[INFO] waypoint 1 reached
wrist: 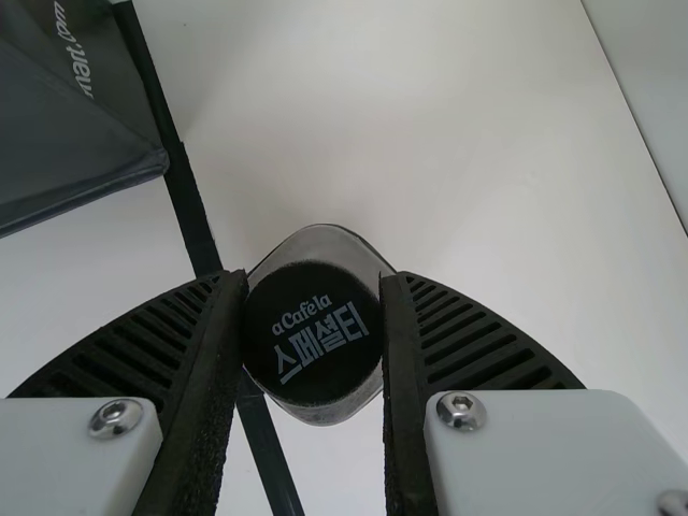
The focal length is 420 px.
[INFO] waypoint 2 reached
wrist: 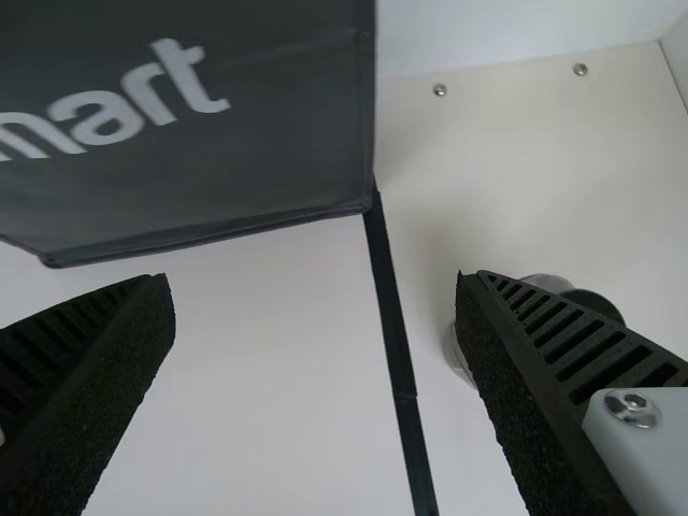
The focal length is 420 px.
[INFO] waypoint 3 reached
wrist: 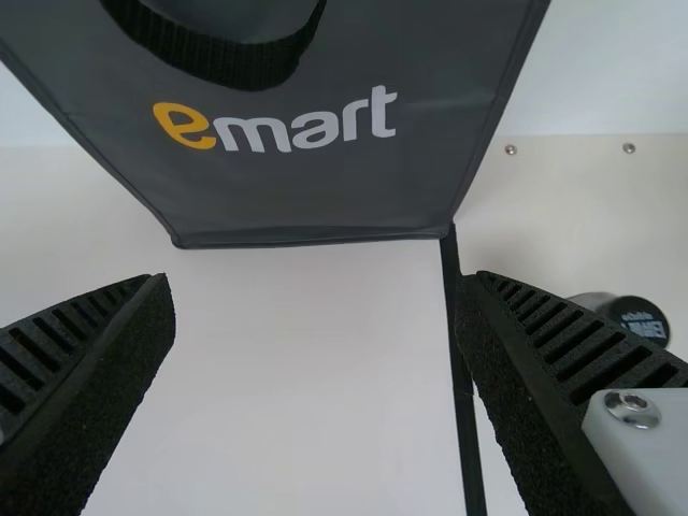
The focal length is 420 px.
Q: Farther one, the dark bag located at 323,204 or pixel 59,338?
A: The dark bag located at 323,204
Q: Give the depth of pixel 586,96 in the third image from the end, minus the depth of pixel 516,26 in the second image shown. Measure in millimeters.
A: -79 mm
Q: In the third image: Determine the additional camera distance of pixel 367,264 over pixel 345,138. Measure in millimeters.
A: Approximately 168 mm
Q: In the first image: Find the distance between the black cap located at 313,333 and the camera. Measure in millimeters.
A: Approximately 106 mm
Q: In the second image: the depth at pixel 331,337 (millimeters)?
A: Approximately 352 mm
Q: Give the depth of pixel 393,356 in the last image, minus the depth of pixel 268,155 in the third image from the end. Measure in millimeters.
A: 124 mm
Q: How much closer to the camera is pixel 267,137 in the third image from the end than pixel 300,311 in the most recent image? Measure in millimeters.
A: 140 mm
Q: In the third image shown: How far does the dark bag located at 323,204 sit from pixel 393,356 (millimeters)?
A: Approximately 162 mm
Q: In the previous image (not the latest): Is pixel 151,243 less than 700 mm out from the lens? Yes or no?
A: Yes
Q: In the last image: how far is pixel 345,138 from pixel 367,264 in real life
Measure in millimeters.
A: Approximately 191 mm
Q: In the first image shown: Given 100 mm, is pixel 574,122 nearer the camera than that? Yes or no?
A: No
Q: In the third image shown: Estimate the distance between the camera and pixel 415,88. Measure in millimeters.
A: Approximately 245 mm
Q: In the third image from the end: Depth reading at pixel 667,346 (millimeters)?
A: Approximately 275 mm
